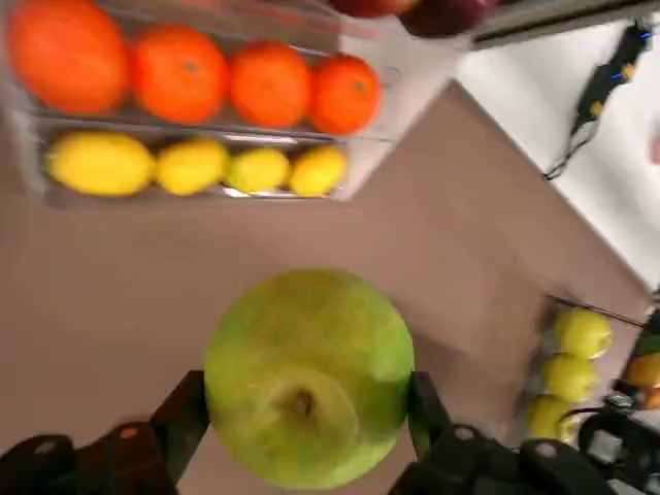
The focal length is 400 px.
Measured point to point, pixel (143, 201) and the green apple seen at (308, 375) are 39.6 centimetres apart.
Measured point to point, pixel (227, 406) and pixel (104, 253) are 38.3 centimetres apart.
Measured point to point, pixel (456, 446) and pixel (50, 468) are 9.5 centimetres apart.
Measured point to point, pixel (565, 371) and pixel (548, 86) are 60.6 centimetres apart.
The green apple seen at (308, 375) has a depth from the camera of 11.9 centimetres.
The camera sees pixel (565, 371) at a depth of 88.3 centimetres.
